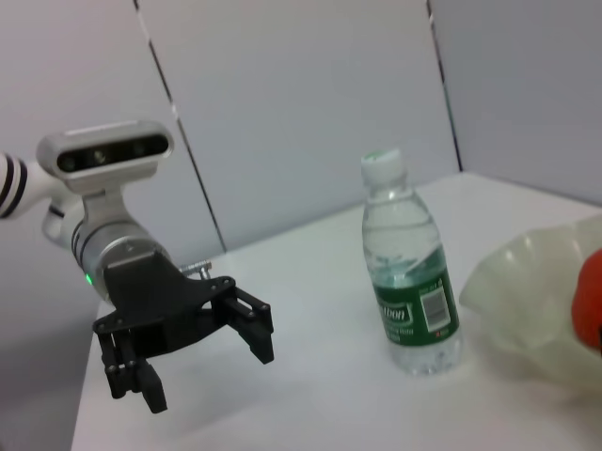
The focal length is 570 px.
Prompt: Along the viewing direction, how far away is the plate seen at x=536, y=301?
a: 47.8 cm
b: 22.8 cm
Response: a: 47.8 cm

Prompt: Along the viewing direction, how far away is the bottle seen at x=410, y=281?
a: 75.6 cm
b: 41.1 cm
c: 139.1 cm
Response: b: 41.1 cm

Prompt: Along the viewing direction, how far away is the spot at pixel x=494, y=37?
a: 15.9 cm
b: 72.3 cm
c: 33.9 cm
d: 7.4 cm
Response: b: 72.3 cm

Prompt: Along the viewing direction, how far away is the spot at pixel x=432, y=212?
a: 18.9 cm
b: 38.5 cm
c: 78.6 cm
d: 9.2 cm
Response: c: 78.6 cm

